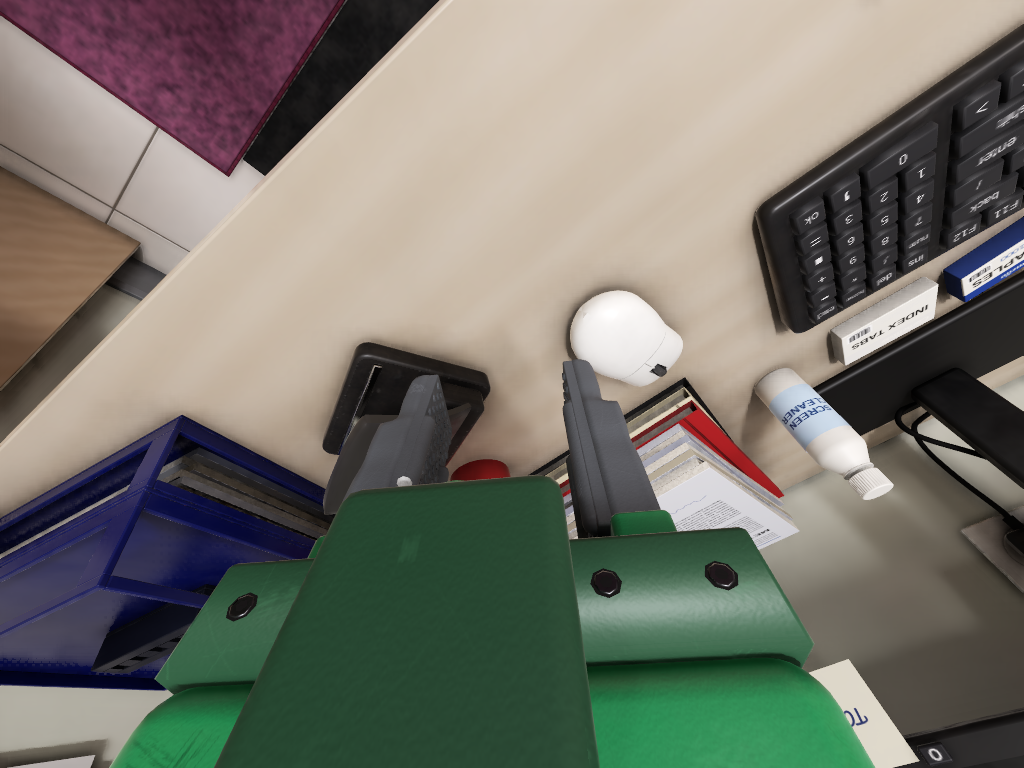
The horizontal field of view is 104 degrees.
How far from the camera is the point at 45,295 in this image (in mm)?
660

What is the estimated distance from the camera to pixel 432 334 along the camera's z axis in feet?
0.94

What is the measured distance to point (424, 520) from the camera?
0.05 metres

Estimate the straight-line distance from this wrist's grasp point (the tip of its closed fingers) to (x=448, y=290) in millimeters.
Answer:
131

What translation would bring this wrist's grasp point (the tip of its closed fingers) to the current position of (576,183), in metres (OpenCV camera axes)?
(0.040, -0.122, 0.074)

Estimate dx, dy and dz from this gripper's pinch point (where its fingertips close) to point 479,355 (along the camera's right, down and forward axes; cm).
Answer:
(-2.2, -2.7, 15.1)

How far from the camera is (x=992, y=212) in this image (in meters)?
0.28

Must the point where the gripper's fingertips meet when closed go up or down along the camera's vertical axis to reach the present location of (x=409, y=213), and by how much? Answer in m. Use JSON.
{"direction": "up", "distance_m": 0.101}

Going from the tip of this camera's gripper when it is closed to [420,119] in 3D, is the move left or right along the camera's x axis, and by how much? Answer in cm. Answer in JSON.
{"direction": "left", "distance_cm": 4.2}

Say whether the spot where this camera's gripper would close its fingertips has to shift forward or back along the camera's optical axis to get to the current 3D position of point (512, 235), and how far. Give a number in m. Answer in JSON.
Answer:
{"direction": "forward", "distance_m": 0.088}

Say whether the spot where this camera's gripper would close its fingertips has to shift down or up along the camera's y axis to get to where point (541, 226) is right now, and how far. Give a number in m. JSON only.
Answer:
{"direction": "up", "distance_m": 0.102}

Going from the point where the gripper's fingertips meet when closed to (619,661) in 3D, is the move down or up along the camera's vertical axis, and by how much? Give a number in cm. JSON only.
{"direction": "down", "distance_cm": 3.3}

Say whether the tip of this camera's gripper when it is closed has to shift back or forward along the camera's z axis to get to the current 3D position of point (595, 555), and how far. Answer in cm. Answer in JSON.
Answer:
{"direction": "back", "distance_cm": 9.0}

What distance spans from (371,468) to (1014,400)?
0.81 meters

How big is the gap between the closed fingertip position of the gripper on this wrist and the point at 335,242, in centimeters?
14.8

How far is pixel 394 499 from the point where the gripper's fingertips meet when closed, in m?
0.10

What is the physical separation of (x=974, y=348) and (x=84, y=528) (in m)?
0.79

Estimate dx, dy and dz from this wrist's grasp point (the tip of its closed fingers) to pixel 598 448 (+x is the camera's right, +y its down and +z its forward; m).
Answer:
(0.026, 0.011, -0.054)

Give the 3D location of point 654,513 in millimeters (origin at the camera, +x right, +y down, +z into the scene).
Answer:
(30, 27, 83)

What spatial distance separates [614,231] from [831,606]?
62.2 centimetres
